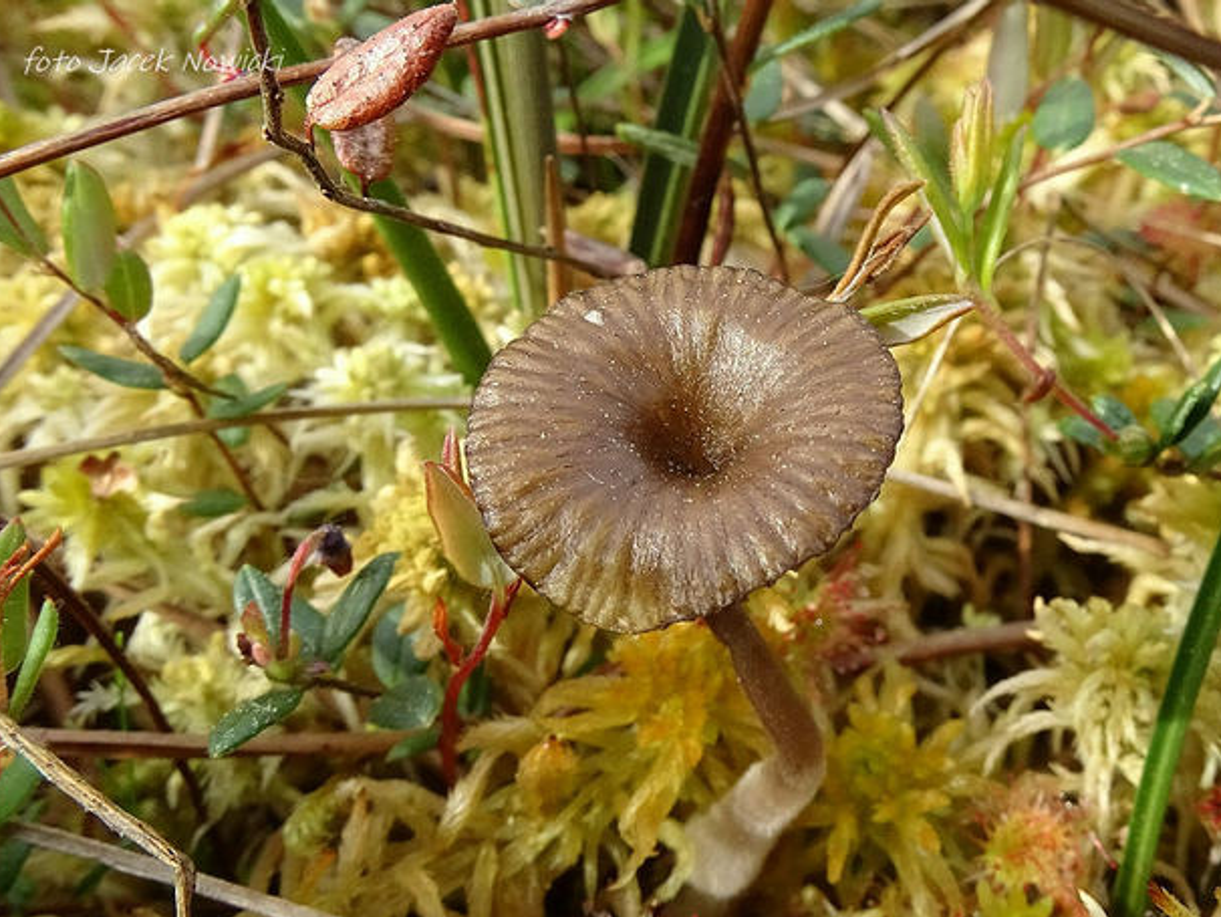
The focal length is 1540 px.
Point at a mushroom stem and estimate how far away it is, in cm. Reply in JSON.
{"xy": [762, 782], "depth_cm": 10.3}
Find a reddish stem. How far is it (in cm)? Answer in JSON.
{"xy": [464, 674], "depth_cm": 9.8}
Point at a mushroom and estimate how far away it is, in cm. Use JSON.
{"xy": [692, 484], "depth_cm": 8.3}
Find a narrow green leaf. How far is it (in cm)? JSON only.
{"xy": [434, 289], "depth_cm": 11.1}
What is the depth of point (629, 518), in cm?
8.0
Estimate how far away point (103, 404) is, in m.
0.13
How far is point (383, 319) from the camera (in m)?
0.13
